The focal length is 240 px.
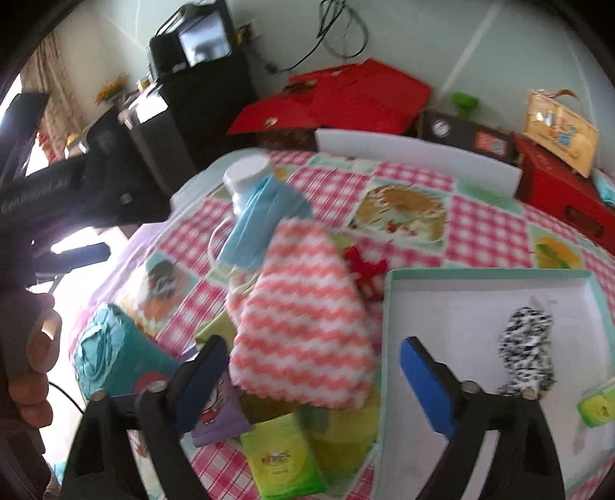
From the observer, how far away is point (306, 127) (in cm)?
45.1

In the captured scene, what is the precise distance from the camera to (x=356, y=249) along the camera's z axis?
8.42 inches

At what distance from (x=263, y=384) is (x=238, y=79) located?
2.692 ft

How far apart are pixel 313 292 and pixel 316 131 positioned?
39.6 cm

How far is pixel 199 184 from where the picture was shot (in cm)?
42.3

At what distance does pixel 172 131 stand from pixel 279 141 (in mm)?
400

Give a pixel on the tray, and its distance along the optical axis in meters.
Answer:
(481,275), 0.176 meters

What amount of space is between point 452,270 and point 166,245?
37.5 centimetres

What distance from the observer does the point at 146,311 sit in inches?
9.75

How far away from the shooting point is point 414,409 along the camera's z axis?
0.469 ft

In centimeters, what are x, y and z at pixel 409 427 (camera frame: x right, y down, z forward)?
(7.2, 11.4, 13.5)

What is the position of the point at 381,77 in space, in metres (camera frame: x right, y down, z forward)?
(0.163, -0.454, 0.397)

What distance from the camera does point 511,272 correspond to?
16.6 cm

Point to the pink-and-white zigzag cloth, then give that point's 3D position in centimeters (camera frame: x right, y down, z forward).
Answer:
[304,327], at (-0.6, 4.1, 17.1)

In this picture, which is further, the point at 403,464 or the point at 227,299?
the point at 227,299

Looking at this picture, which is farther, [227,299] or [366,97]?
[366,97]

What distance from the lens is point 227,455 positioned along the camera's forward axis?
0.470 ft

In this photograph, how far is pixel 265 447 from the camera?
12.7 centimetres
